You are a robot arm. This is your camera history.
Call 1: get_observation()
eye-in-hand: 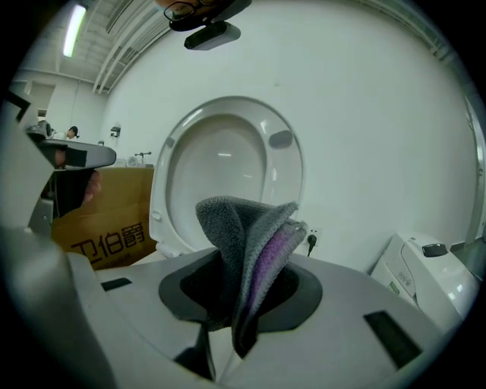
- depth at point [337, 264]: 0.359 metres
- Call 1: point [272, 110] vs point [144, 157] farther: point [144, 157]
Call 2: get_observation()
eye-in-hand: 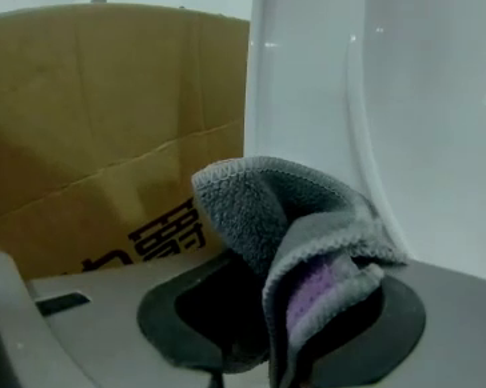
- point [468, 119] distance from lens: 0.050 metres
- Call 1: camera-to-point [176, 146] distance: 0.254 metres
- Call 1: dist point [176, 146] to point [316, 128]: 0.465 metres
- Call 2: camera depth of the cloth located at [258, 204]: 0.087 metres
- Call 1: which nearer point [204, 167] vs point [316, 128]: point [204, 167]
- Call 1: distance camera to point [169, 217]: 0.266 metres
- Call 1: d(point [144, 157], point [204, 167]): 0.703 metres
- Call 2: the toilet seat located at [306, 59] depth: 0.084 metres
